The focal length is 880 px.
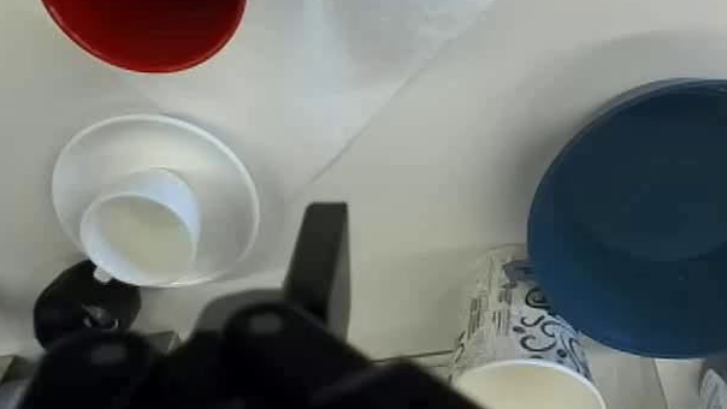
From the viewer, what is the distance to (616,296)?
51.7 centimetres

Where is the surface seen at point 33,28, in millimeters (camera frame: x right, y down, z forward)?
(-181, -98, 492)

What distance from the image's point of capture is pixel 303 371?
107 mm

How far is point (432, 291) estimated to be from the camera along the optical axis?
22.59 inches

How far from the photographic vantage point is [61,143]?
53.3 centimetres

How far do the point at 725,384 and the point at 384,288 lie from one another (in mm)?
224

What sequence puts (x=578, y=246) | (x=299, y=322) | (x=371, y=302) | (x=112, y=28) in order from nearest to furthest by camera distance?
(x=299, y=322)
(x=112, y=28)
(x=578, y=246)
(x=371, y=302)

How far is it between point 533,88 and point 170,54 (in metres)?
0.206

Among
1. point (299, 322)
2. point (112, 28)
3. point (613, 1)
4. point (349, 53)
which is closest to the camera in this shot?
point (299, 322)

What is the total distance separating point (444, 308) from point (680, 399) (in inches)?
6.99

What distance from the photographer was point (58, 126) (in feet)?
1.726

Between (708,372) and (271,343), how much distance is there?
1.734ft

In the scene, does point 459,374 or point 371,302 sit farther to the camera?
point 371,302

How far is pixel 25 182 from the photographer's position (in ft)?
1.809

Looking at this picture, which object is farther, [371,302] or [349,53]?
[371,302]

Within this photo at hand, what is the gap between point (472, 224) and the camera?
542 mm

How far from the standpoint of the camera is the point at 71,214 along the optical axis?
536mm

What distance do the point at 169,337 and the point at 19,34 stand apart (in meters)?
0.221

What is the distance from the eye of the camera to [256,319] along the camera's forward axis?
0.119 meters

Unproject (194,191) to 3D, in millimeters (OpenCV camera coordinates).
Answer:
(-97, -8, 520)

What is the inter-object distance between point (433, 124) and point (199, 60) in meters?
0.171

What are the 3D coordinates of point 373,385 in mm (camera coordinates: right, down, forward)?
(1, 19, 97)

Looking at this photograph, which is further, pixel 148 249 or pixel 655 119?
pixel 148 249
